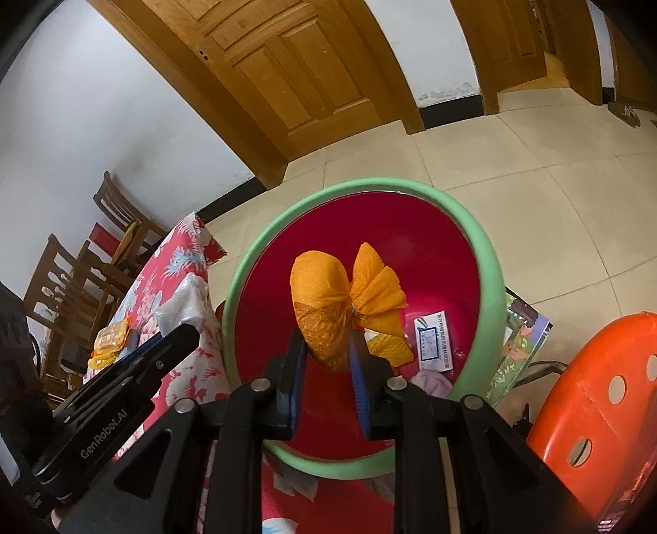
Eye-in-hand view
What's the range from the camera to the white packet seen at (430,341)? Report lengths in cm.
33.2 cm
Does the gap between the lens and the basin seen at (491,270) exceed 16 cm?
no
Estimate the distance between the camera and pixel (453,168). Report lengths in cm.
85.8 cm
I need to know which of pixel (221,231) and pixel (437,109) is farther from the camera.
pixel (221,231)
Is it pixel (233,180) or pixel (450,417) that's closer to the camera?
pixel (450,417)
